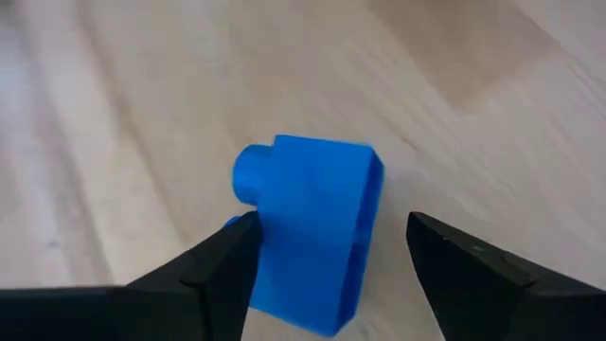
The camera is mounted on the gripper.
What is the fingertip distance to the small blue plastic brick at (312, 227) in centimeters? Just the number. 1.0
